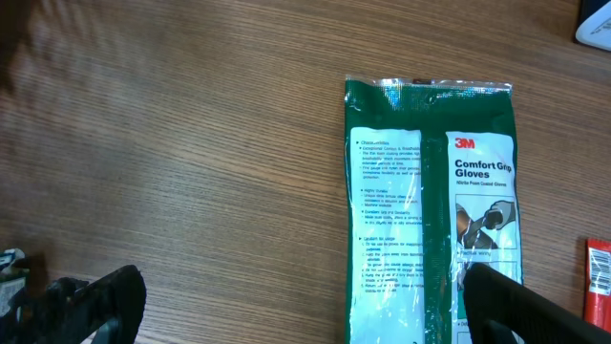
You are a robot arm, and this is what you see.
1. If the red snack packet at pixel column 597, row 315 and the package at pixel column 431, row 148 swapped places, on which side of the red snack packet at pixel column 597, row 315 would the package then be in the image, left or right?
right
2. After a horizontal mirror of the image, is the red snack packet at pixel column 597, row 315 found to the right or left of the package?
left
